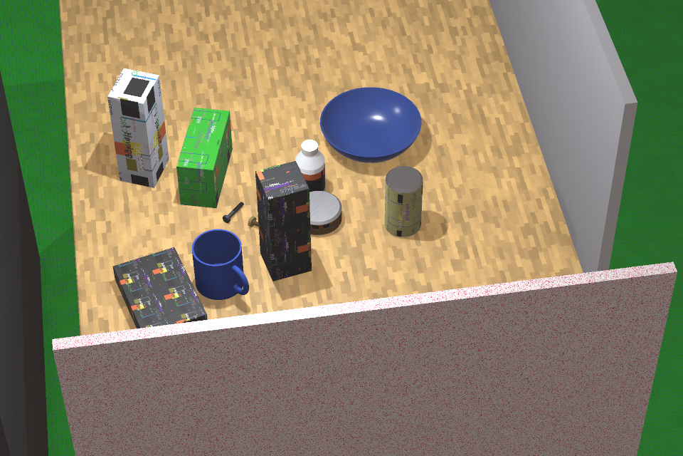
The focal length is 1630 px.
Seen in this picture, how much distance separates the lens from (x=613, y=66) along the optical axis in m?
2.541

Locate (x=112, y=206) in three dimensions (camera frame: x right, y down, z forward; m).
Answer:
(-0.419, -0.040, 2.979)

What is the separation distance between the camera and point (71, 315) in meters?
3.880

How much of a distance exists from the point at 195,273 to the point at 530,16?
31.40 inches

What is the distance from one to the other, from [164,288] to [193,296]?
53 mm

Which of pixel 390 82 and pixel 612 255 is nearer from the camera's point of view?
pixel 390 82

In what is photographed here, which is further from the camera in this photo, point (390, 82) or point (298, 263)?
point (390, 82)

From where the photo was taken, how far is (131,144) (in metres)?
2.940

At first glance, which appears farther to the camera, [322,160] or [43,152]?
[43,152]

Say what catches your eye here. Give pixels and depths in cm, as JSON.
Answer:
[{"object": "bolt", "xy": [233, 212], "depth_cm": 295.1}, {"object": "can", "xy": [324, 212], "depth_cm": 291.7}]

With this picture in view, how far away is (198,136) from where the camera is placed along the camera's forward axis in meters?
2.959

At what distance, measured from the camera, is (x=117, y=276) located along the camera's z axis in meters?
2.815

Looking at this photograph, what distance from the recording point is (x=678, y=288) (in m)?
3.926

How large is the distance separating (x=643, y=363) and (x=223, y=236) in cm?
76.1

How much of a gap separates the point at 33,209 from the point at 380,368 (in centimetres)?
188.8

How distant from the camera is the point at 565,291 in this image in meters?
2.380

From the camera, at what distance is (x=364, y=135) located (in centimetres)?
309.8

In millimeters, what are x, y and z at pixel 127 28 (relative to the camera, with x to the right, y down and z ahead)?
(-437, -407, 3321)
